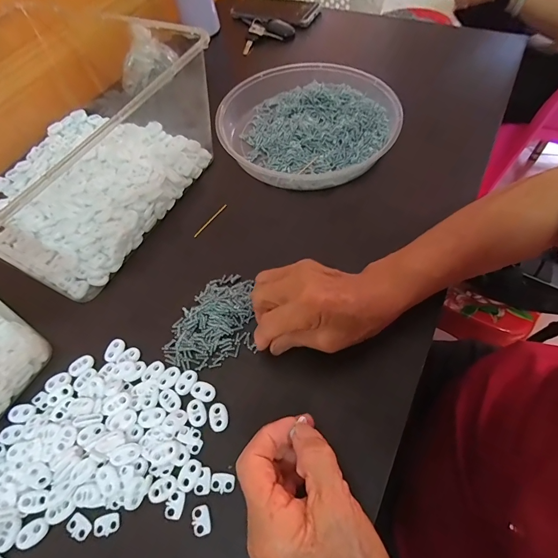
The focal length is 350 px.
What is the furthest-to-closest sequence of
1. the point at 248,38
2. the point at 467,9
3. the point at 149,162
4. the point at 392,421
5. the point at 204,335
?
the point at 467,9
the point at 248,38
the point at 149,162
the point at 204,335
the point at 392,421

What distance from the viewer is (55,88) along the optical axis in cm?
51.0

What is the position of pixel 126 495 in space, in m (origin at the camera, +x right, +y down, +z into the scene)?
(-0.116, 0.165, 0.262)

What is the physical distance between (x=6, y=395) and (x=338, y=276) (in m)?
0.309

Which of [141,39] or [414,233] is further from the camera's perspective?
[141,39]

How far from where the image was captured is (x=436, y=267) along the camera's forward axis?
11.05 inches

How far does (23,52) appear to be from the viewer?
46.4cm

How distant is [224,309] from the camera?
0.339 meters

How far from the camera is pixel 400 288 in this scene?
0.277 m

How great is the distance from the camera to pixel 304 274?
272 mm

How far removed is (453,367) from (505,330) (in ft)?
0.894

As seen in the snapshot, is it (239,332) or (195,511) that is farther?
(239,332)

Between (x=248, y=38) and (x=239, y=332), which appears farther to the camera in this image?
(x=248, y=38)

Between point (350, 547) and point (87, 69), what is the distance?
685mm

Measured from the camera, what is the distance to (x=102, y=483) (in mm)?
262

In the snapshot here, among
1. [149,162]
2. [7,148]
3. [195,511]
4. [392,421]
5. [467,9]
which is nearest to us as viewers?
[195,511]

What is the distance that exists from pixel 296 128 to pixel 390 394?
35.2 cm

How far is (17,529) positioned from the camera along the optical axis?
0.851 feet

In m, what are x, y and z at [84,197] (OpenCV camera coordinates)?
(-0.221, -0.093, 0.393)

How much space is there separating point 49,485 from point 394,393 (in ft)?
0.963

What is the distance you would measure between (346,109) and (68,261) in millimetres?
402

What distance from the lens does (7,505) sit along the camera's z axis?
0.854 feet

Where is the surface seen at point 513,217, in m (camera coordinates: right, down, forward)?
(0.193, -0.051, 0.284)
